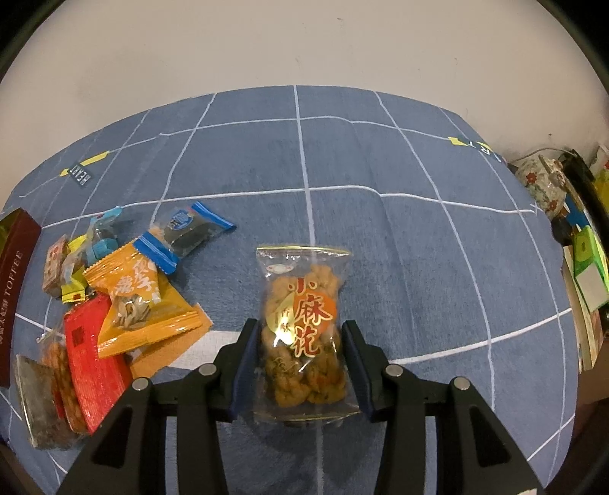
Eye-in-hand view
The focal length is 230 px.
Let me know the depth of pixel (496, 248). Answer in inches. 6.2 inches
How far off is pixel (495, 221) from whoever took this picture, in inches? 6.8 inches
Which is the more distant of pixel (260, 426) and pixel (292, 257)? pixel (292, 257)
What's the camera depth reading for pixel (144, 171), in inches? 7.7 inches
